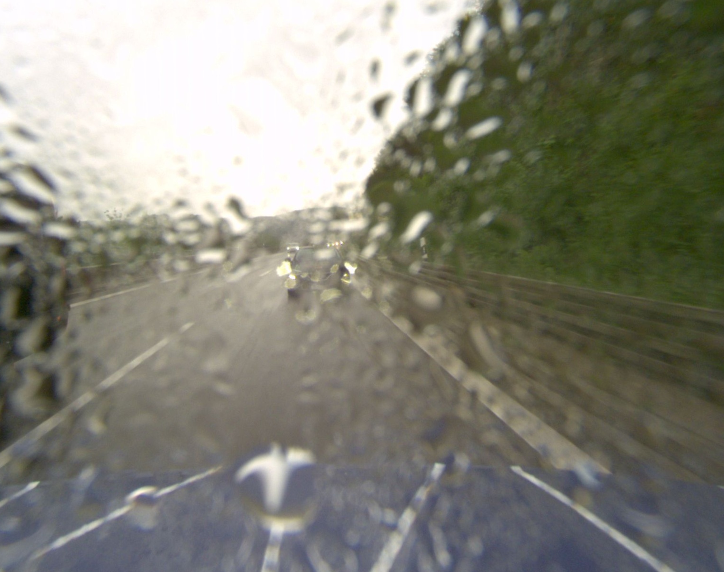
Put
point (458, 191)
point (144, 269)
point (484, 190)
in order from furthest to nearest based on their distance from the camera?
point (144, 269) > point (458, 191) > point (484, 190)

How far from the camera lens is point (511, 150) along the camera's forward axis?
1489cm

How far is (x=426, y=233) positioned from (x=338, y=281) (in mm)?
5334

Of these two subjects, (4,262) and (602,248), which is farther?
(602,248)

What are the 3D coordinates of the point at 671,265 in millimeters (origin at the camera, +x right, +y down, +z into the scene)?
(4120, -322, 6662)

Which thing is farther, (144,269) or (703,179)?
(144,269)

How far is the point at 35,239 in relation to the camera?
15.0 ft

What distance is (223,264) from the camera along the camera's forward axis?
3206 cm

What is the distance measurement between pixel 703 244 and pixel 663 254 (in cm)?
62

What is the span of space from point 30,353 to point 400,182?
149 ft

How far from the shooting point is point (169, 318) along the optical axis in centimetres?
960

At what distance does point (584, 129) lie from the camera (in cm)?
1227

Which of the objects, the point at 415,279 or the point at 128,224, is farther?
the point at 128,224

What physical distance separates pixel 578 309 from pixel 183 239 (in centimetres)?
4484

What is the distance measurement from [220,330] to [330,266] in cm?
581

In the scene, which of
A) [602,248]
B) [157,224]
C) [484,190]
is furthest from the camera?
[157,224]

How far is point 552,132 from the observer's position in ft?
42.5

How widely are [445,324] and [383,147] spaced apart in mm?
62626

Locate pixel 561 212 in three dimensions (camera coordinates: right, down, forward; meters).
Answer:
(4.33, -1.69, 10.42)

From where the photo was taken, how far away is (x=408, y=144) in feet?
167

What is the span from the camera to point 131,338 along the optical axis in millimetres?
7444

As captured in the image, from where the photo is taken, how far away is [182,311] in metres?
10.3

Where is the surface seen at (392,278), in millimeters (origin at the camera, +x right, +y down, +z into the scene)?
(955, -305, 16388)
